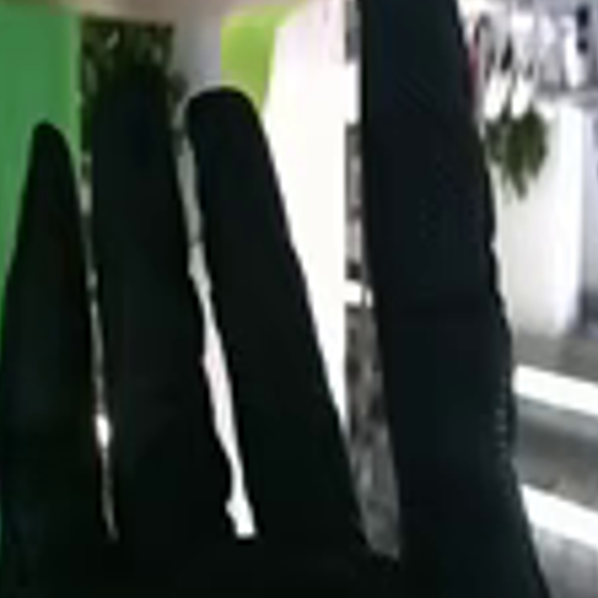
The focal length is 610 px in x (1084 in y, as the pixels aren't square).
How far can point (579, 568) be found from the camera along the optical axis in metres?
3.689

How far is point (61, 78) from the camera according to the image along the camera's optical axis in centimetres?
128.3

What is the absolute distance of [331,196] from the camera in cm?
318.8

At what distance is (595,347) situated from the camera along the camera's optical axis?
427.3cm

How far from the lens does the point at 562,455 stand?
407.4 cm

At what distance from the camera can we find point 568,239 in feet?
14.138

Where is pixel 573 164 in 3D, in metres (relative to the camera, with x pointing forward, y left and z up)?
(4.243, -1.882, 0.526)

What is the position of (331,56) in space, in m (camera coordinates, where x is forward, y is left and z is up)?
(2.932, -0.152, 0.664)

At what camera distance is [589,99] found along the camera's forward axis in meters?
3.099

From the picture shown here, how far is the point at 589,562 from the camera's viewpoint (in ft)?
12.021

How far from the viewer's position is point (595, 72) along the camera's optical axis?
305.2 cm
